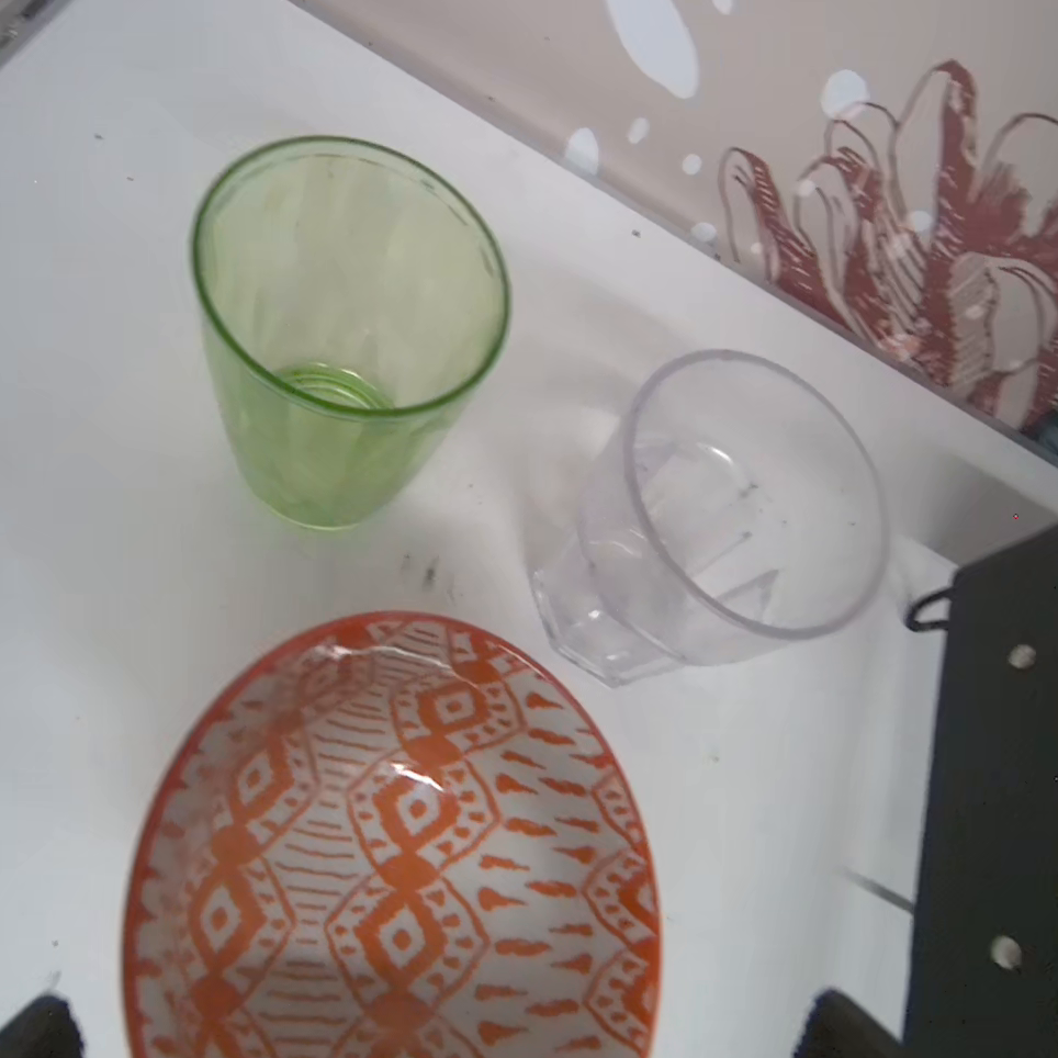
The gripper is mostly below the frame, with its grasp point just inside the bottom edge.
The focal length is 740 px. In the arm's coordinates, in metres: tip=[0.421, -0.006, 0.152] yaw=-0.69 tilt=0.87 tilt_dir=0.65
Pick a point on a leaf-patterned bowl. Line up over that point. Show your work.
Leaf-patterned bowl: pixel (391, 914)
Where the gripper would land: (325, 979)
Offset right in the image ≈ 0.016 m
Offset up in the image ≈ 0.013 m
Image right, in the arm's axes = (cos(yaw), sin(yaw)) = (cos(-0.69), sin(-0.69)) = (0.771, -0.637)
Image up, in the arm's axes = (-sin(yaw), cos(yaw)) = (0.637, 0.771)
Move = offset right × image right + offset up × image up = 0.016 × (0.771, -0.637) + 0.013 × (0.637, 0.771) = (0.021, 0.000) m
Target = tip + move = (0.421, -0.006) + (0.021, 0.000) = (0.442, -0.006) m
Distance to move = √(0.021² + 0.000²) = 0.021 m
Lined up already (within 0.02 m)? 0.021 ≥ 0.02, so no
